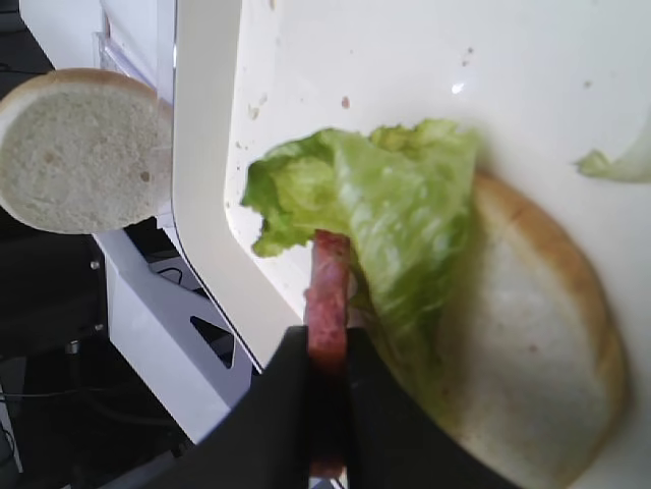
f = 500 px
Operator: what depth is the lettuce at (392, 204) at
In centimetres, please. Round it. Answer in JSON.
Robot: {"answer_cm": 10}
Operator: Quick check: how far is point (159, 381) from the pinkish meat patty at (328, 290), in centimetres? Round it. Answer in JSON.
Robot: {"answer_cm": 40}
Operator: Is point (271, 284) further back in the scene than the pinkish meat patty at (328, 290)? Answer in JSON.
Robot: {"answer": true}
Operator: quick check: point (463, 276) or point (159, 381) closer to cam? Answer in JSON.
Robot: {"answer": "point (463, 276)"}
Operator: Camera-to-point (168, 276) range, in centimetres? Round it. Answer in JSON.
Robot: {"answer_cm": 41}
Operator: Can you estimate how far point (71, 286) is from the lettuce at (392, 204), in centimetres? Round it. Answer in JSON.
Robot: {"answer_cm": 37}
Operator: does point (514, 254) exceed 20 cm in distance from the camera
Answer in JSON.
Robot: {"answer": false}
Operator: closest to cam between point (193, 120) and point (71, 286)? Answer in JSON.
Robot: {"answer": "point (193, 120)"}
